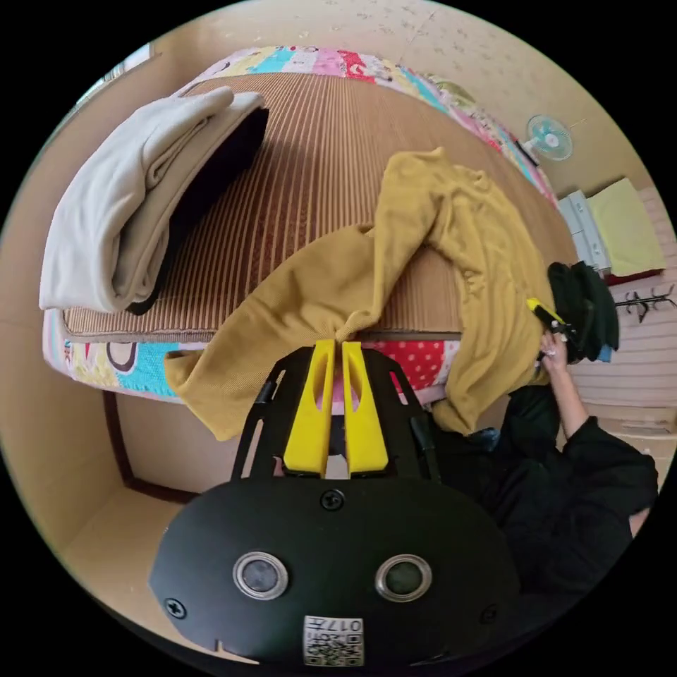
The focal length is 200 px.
**Say whether pixel x=350, y=191 is located less than 15cm from the camera that shot this. Return a boolean.**
false

**From this vantage point, how far off is pixel x=210, y=281 (cm)? Leave out the unit.**
21.6

**Can you estimate how far pixel x=410, y=288 is from pixel x=459, y=221 (cm)? Leave out the unit.**
19.2

**i need the depth for pixel x=245, y=278
[cm] Leave out the unit.**
22.9

